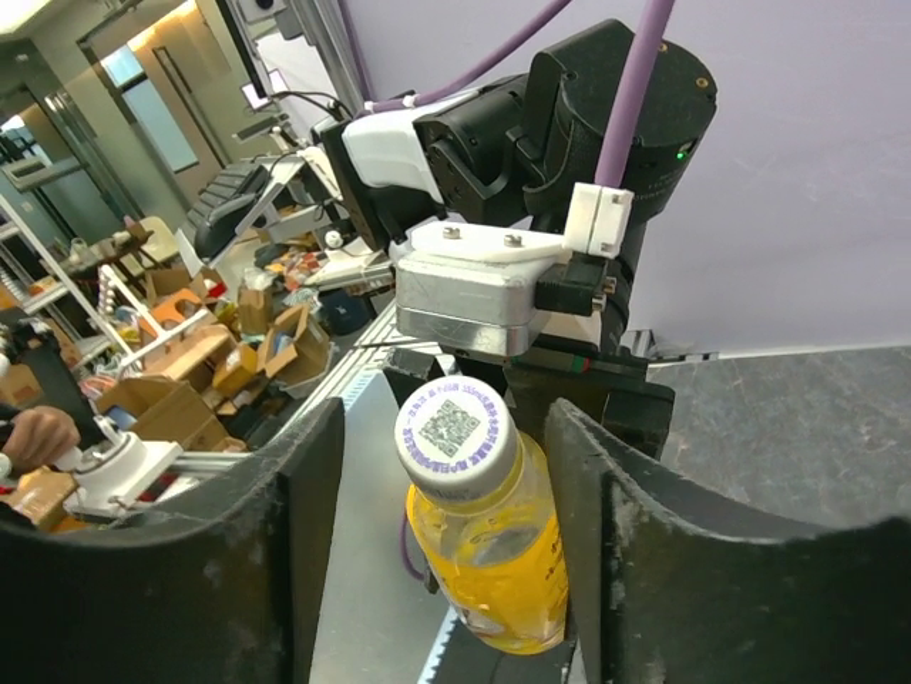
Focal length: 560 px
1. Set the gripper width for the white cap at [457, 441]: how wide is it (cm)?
Roughly 2.8cm.
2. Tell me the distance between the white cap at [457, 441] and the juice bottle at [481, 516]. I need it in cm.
Roughly 3.0cm.
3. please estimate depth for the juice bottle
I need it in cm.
Roughly 15.2cm.
